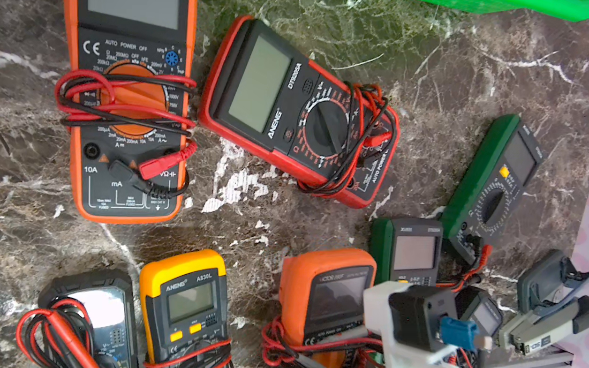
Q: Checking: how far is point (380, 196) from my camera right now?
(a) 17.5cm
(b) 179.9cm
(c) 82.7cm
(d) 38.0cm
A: (d) 38.0cm
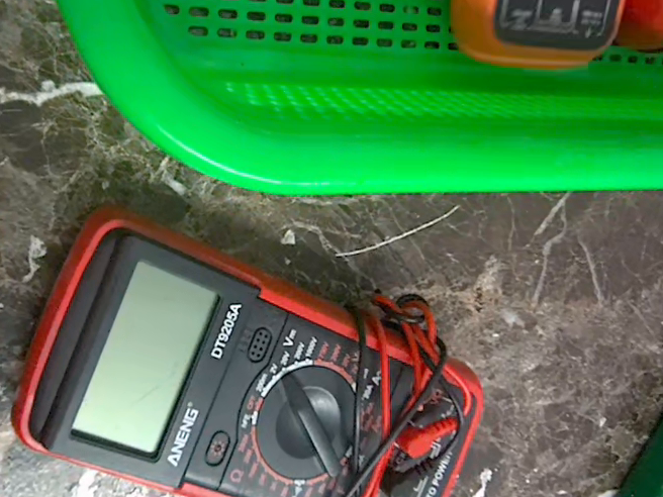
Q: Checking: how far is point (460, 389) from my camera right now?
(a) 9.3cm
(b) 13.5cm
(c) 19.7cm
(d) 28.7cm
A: (d) 28.7cm
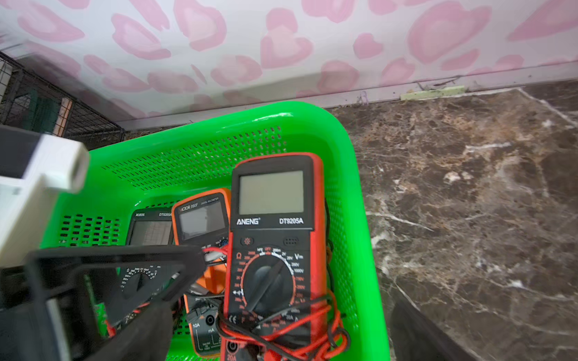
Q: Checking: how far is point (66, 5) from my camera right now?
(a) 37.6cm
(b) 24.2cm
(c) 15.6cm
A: (b) 24.2cm
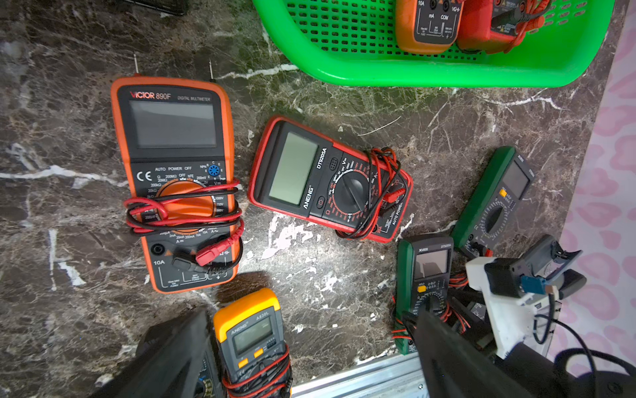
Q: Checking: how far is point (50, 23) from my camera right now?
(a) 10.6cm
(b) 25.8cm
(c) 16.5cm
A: (c) 16.5cm
